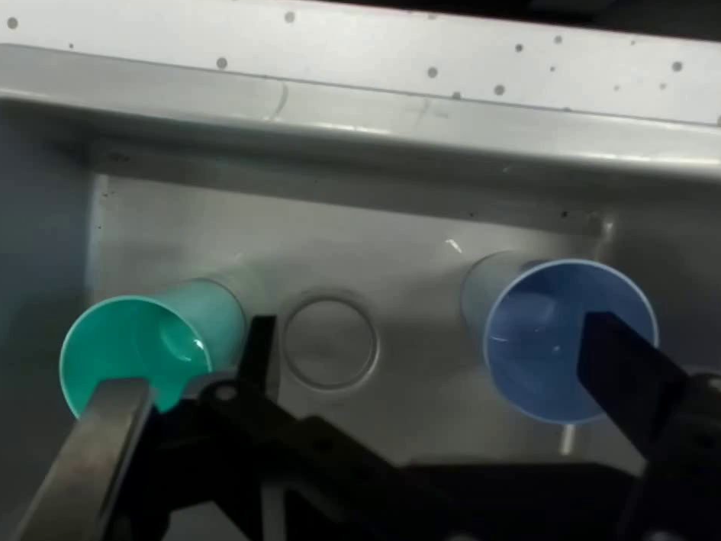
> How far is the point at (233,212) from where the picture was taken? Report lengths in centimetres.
About 23.4 centimetres
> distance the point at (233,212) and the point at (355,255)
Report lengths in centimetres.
About 5.5 centimetres
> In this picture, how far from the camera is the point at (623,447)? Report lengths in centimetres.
About 19.1 centimetres
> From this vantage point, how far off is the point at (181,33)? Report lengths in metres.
About 0.160 metres
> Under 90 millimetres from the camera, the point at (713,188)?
No
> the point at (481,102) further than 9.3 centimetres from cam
Yes
